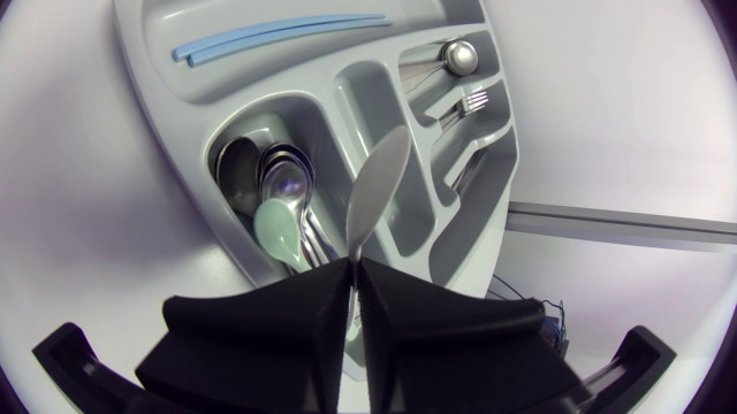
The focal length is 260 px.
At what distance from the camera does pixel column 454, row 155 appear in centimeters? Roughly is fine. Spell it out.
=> Twenty-six centimetres.
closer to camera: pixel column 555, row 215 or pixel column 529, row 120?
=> Pixel column 555, row 215.
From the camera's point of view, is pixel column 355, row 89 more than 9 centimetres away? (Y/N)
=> Y.
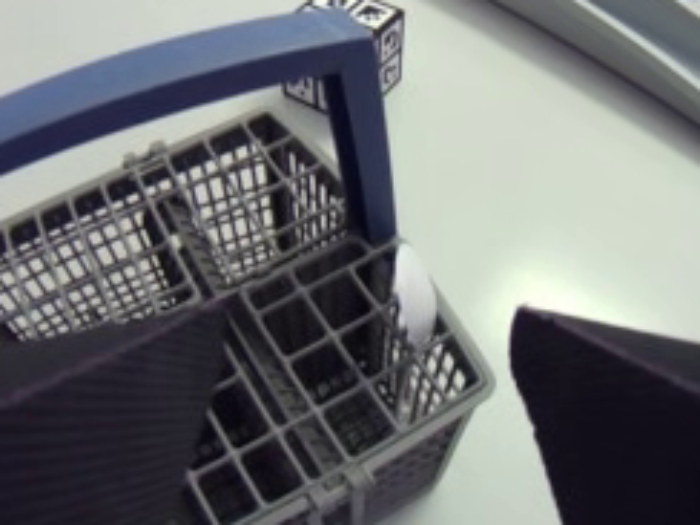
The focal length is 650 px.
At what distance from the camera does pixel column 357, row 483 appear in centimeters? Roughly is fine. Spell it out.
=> Eighteen centimetres.
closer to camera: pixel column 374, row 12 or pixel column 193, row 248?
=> Pixel column 193, row 248.
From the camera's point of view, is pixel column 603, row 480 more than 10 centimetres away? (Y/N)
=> N.
